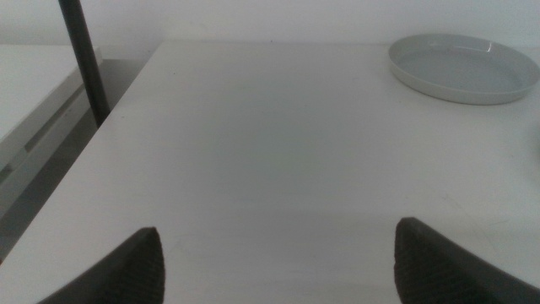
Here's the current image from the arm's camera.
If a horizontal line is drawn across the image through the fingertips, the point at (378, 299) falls below it.
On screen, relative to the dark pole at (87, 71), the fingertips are lower.
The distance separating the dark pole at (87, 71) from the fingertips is 36.0 cm.
